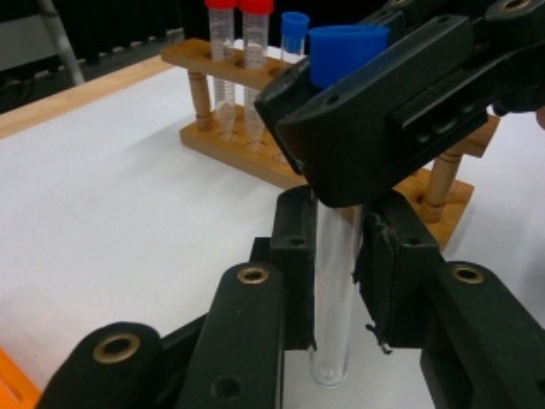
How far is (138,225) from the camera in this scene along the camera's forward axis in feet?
0.889

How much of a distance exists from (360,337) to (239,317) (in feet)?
0.511

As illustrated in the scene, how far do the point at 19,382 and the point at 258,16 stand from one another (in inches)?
8.81

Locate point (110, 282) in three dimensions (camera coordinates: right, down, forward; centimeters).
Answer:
(-9.8, 4.8, 23.5)

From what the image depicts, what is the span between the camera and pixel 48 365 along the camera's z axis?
197 millimetres

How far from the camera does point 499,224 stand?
255 mm

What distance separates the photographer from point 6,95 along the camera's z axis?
182.9cm

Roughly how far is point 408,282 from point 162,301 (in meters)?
0.180

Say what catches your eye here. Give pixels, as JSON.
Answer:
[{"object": "clear tube", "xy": [334, 299]}]

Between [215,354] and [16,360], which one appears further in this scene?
[16,360]

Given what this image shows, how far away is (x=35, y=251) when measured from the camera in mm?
257

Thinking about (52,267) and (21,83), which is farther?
(21,83)

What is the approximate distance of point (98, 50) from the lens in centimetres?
210.8

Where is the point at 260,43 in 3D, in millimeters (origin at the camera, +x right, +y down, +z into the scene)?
(-8, -108, 252)

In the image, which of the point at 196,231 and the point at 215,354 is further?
the point at 196,231

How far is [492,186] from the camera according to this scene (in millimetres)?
286

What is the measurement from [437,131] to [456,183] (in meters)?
0.222

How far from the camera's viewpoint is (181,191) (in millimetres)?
297
